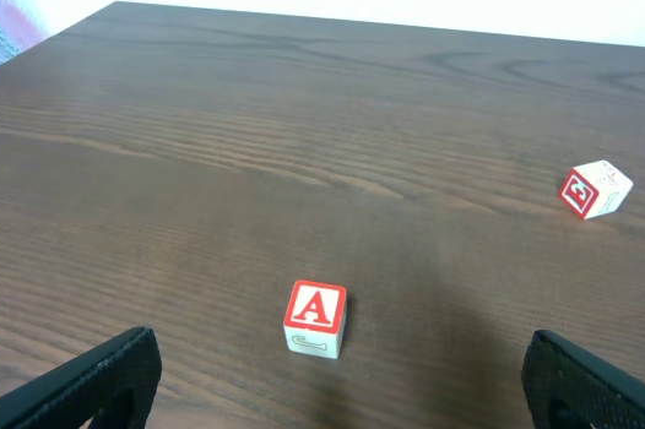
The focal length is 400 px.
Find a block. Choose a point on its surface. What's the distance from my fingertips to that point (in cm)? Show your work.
Where the fingertips would meet: at (333, 350), depth ≈ 9.5 cm
Block: at (314, 324), depth ≈ 21.2 cm
Ahead = object depth - fingertip depth = 21.2 - 9.5 = 11.7 cm
Right of the fingertips ≈ -1.1 cm
Down from the fingertips ≈ 2.8 cm
Total distance = √(ahead² + right² + down²) = √(11.7² + (-1.1)² + 2.8²) = 12.1 cm
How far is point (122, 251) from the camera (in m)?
0.285
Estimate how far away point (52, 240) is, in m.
0.293
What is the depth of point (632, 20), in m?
0.497
